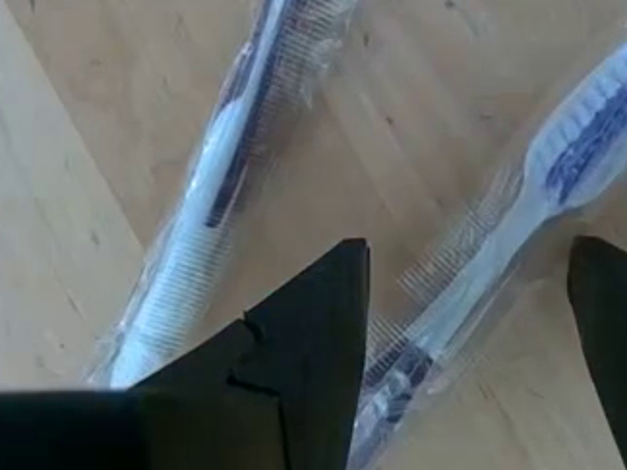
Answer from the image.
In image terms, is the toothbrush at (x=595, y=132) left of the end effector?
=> no
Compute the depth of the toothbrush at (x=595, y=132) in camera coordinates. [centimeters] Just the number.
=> 10.1
